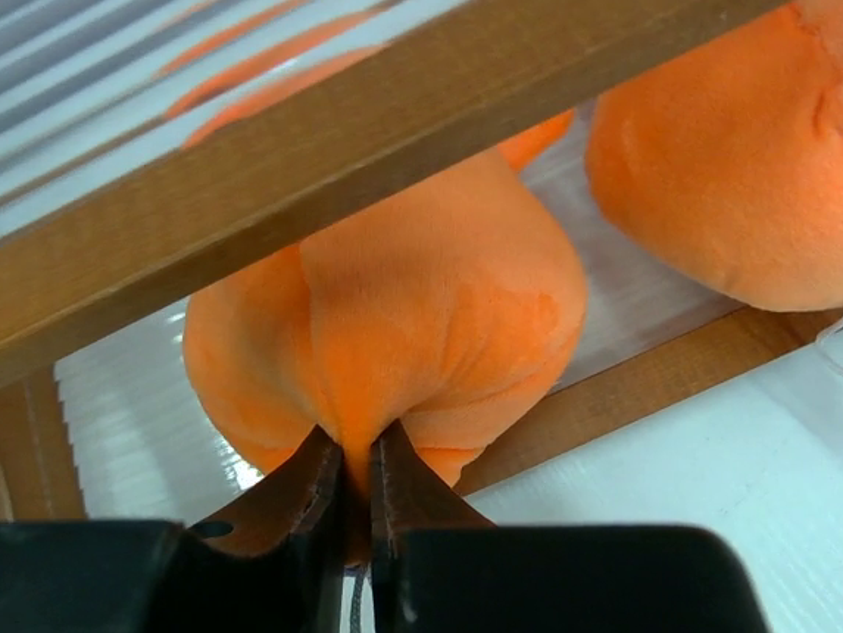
Left or right of the claw is the orange toy at x=718, y=158? Answer: It's right for the orange toy at x=718, y=158.
